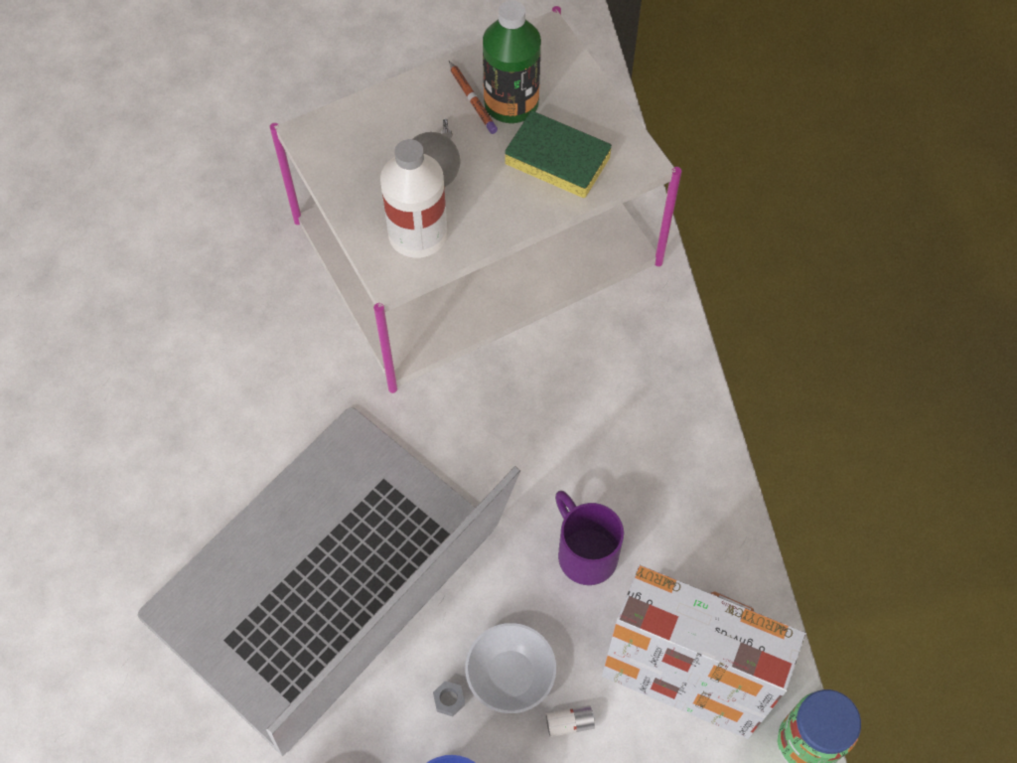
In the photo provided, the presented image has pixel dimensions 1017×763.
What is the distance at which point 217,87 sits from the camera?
1831 mm

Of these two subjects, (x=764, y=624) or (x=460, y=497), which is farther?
(x=460, y=497)

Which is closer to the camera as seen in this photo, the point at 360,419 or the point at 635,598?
the point at 635,598

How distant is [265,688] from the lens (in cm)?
142.6

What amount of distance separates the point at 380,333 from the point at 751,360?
1.25 m

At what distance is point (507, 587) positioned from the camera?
149.2 centimetres

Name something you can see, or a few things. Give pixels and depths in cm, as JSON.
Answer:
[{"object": "nut", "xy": [444, 689], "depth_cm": 142.5}, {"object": "box", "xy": [701, 653], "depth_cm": 123.4}]

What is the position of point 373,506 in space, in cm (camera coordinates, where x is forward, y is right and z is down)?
(152.5, -16.0, 14.8)

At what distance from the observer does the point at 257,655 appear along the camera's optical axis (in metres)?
1.44

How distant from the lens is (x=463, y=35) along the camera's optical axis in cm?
187.7

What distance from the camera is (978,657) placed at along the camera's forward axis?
7.478 ft

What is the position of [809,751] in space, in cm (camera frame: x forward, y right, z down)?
(131.8, 31.0, 38.0)

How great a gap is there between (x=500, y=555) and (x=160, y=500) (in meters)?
0.41

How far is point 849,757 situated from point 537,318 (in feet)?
3.48

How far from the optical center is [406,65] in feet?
6.07

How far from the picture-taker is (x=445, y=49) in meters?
1.86

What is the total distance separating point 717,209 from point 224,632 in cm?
161.4

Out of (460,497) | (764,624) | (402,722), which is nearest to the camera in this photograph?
(764,624)
